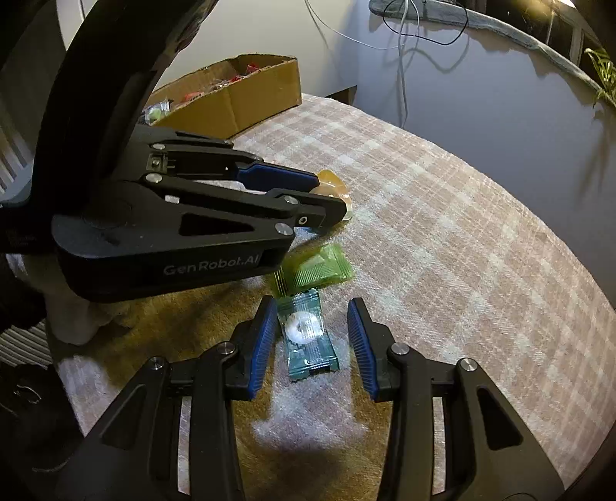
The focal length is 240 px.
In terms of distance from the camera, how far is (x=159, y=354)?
113 millimetres

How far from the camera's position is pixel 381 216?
161 mm

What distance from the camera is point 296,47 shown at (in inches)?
15.80

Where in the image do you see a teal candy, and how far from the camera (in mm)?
(308, 335), 114 mm

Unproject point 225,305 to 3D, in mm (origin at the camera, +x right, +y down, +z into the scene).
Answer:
(-51, 38, 132)

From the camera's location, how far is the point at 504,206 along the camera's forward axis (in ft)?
0.52

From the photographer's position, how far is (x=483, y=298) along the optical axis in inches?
4.72

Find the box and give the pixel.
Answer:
[246, 100]

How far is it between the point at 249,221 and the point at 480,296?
0.469 ft

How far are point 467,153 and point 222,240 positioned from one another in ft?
2.16

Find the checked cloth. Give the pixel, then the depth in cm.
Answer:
[443,239], 14.6 cm

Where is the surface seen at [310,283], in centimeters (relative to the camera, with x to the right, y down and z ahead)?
(0.1, 2.3, 13.4)

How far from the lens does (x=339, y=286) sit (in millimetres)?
135

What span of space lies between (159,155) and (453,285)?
0.18 metres

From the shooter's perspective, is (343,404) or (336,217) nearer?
(343,404)

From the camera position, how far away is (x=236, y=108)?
21.2 cm

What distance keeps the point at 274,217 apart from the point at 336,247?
0.196 feet

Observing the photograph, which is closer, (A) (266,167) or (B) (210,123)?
(A) (266,167)

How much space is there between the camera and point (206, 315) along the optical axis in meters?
0.13

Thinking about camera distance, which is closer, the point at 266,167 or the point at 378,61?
the point at 266,167
